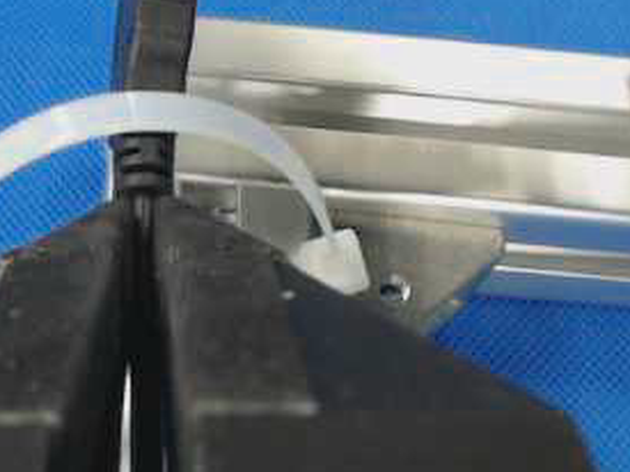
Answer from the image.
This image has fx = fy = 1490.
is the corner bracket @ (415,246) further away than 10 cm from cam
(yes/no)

yes

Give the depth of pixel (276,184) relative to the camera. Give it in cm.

about 20.8 cm

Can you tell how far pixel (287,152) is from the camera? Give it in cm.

about 16.2 cm

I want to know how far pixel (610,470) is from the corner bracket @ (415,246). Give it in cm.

about 4.8 cm

